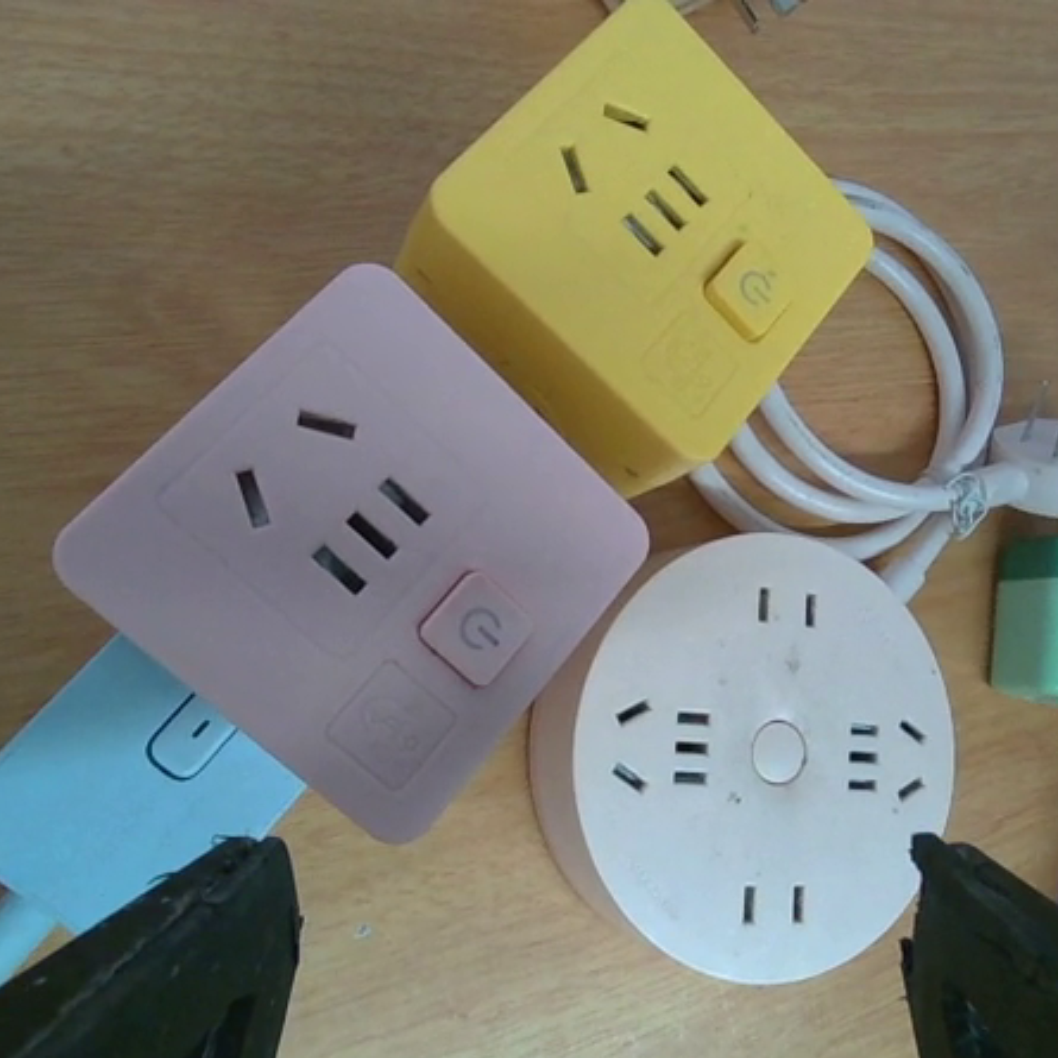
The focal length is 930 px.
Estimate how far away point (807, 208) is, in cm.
15.7
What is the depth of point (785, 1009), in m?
0.234
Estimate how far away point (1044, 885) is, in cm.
27.0
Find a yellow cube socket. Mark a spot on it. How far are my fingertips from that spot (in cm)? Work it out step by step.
Where the fingertips would meet: at (598, 893), depth ≈ 9.5 cm
Yellow cube socket: at (638, 248), depth ≈ 14.4 cm
Ahead = object depth - fingertip depth = 14.4 - 9.5 = 4.9 cm
Right of the fingertips ≈ 0.7 cm
Down from the fingertips ≈ -8.3 cm
Distance = √(ahead² + right² + down²) = √(4.9² + 0.7² + (-8.3)²) = 9.7 cm
